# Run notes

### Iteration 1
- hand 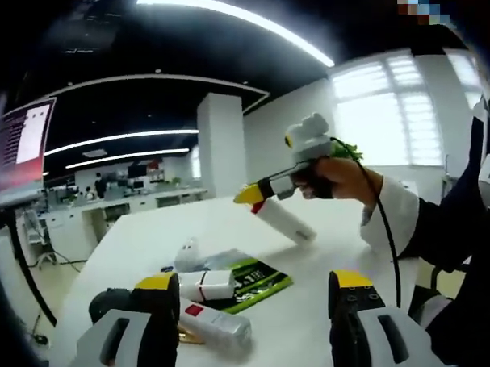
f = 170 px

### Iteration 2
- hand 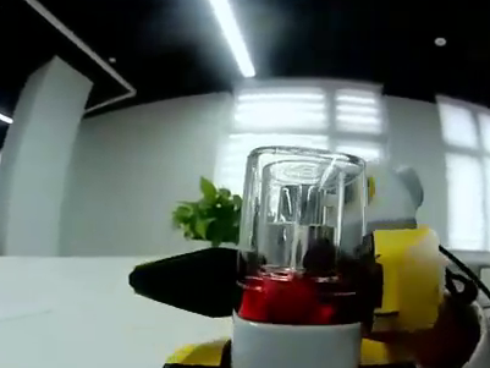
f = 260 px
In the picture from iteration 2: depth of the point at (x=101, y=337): 25.4 cm.
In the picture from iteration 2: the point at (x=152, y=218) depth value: 282.2 cm.
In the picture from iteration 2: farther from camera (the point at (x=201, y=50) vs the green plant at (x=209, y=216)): The point at (x=201, y=50).
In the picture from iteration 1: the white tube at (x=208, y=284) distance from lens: 17.4 cm.
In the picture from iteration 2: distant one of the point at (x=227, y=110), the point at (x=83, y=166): The point at (x=83, y=166).
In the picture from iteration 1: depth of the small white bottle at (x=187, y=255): 26.1 cm.
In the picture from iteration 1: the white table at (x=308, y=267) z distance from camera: 22.9 cm.
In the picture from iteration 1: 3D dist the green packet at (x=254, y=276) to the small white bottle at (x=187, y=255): 12.2 cm.
